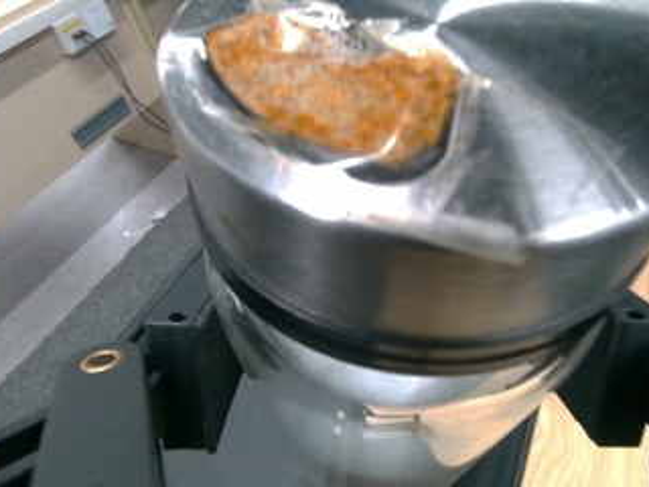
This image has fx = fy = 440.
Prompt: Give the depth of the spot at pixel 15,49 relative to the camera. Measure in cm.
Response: approximately 115.9 centimetres

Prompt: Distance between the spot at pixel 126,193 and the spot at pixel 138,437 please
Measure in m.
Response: approximately 2.017 metres

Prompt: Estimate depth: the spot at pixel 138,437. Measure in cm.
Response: approximately 6.4 centimetres

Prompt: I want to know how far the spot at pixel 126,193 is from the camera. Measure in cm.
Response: approximately 189.4 centimetres

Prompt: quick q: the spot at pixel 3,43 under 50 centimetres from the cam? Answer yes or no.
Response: no

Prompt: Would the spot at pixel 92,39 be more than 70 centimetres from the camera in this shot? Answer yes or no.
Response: yes

